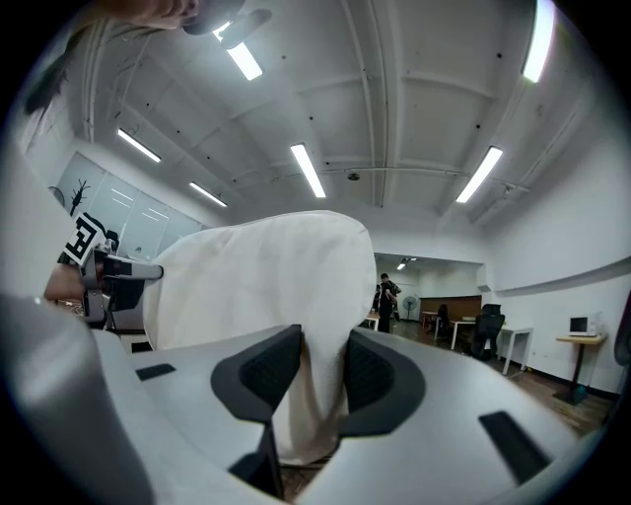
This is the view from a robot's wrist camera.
(1) Does the gap between the lens and the point at (420, 226) exceed 1 m?
Solution: yep
(2) What's the depth of the point at (360, 140) in this frame, in m?
Solution: 2.20 m
(3) Measure the straight-line distance from the point at (383, 243) to the point at (362, 186). Measure in m.
Solution: 1.41 m
(4) Give me the range from the camera to the point at (395, 177). Measure in m.
Solution: 2.56 m
(5) Given the point at (353, 167) and the point at (383, 243), return the one farther from the camera.
Solution: the point at (383, 243)
(6) At what distance from the camera does the point at (362, 186) appear, in m?
Solution: 3.27 m
(7) The point at (212, 159) is how far from the camera, in m?
Solution: 3.18 m
